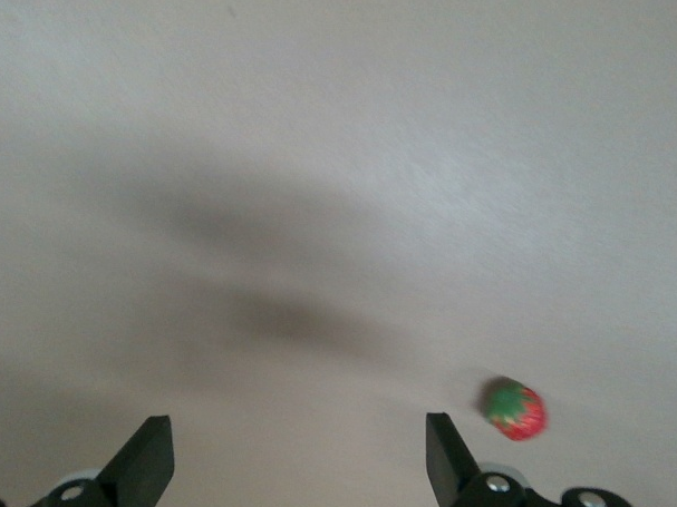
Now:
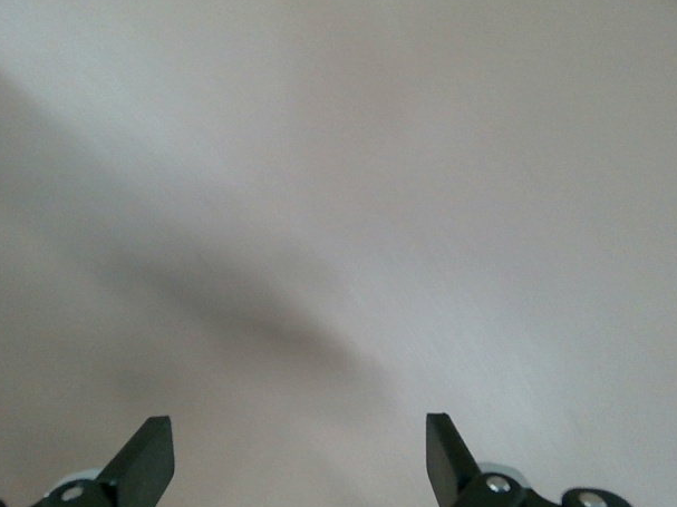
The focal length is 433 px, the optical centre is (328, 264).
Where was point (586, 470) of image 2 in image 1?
[221, 24]
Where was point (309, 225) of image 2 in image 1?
out of view
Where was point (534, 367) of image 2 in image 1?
out of view
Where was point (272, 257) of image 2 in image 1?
out of view
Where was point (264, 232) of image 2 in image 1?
out of view
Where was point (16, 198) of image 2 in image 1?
out of view
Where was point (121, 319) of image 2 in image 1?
out of view
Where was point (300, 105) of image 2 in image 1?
out of view
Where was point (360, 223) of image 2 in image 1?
out of view
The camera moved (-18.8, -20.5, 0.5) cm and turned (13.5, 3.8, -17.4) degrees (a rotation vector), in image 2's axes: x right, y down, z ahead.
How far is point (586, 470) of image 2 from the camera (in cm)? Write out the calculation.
In image 1: (221, 24)
Lens distortion: small
With the camera's turn undone = (221, 24) rotated by (-13.5, -3.8, 17.4) degrees = (259, 118)
Parallax in y = 118 − 470 = -352 px
Pixels from centre = 118 − 264 = -146 px
Depth = (focal length × move down − pixels from centre × move ahead) ÷ parallax = (433 × (-20.5) − (-146) × 0.5) ÷ (-352) = (-8876.5 − (-73)) ÷ (-352) = -8803.5 ÷ (-352) = 25.0 cm
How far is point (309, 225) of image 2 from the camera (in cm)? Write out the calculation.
In image 1: out of view, so can't triangulate
Depth ≈ 25.1 cm
